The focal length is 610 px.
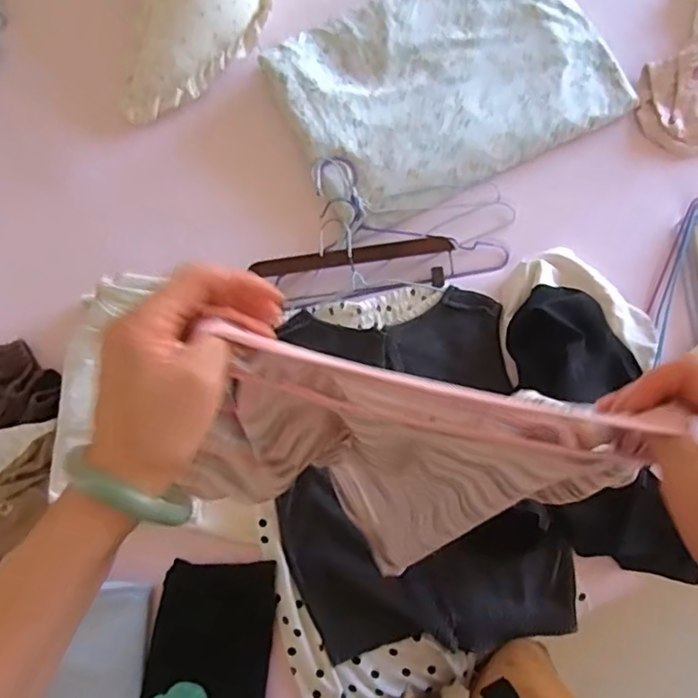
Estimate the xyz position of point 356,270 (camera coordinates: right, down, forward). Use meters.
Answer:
(0.014, -0.114, 0.924)

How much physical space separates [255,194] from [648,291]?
636 mm

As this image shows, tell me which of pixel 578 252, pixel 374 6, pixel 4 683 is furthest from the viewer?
pixel 374 6

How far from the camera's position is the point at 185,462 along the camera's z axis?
30.4cm

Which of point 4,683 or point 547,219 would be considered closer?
point 4,683

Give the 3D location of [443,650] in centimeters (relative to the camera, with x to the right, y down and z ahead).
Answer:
(12.8, 41.1, 77.9)

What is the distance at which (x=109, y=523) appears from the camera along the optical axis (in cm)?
29.8

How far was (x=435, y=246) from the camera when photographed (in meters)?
0.930

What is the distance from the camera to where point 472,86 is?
0.973 metres

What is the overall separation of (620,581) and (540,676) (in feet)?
0.744

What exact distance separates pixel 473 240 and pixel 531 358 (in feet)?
0.713

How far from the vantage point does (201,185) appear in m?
1.066

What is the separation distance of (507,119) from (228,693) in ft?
3.030

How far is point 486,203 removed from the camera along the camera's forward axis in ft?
3.082

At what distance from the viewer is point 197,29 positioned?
39.50 inches

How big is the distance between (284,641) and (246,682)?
71 millimetres

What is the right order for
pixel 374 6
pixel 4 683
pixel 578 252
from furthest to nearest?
pixel 374 6 → pixel 578 252 → pixel 4 683

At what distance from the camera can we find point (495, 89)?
970mm

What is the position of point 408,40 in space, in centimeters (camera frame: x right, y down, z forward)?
(9.6, -47.1, 99.1)

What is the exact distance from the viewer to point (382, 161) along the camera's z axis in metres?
0.955

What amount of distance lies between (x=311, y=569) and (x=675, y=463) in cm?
62.8

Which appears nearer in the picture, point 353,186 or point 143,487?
point 143,487

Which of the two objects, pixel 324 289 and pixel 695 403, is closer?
pixel 695 403
